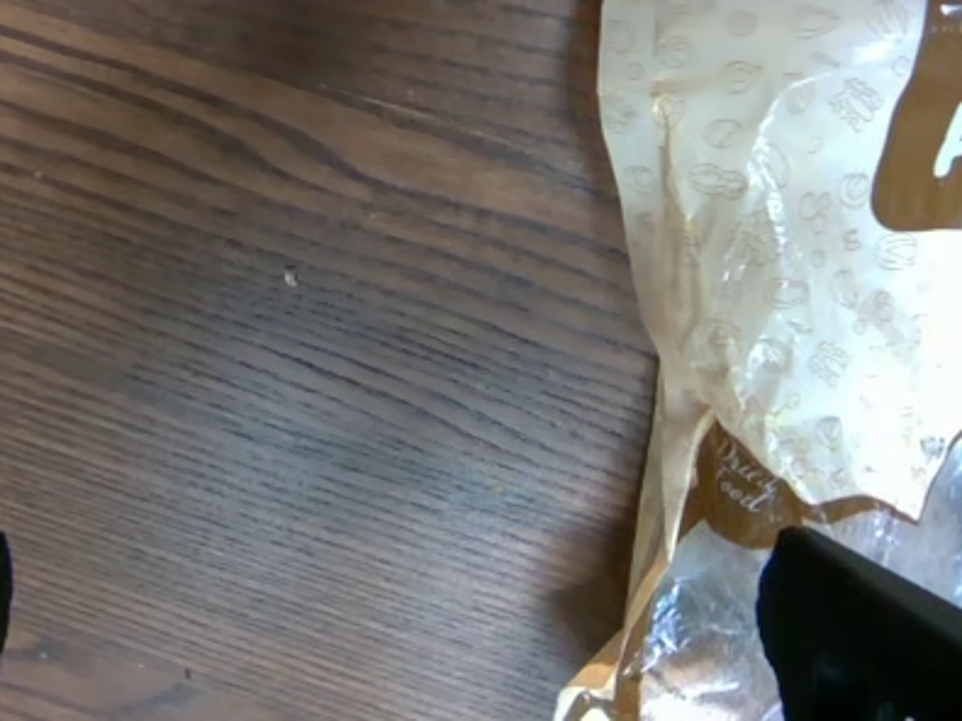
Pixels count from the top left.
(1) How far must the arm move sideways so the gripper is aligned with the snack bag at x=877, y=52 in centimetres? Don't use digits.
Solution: Right by seven centimetres
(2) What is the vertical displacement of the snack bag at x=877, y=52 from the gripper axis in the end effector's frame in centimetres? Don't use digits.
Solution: Up by five centimetres
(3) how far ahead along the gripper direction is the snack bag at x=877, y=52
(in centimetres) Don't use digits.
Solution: Five centimetres
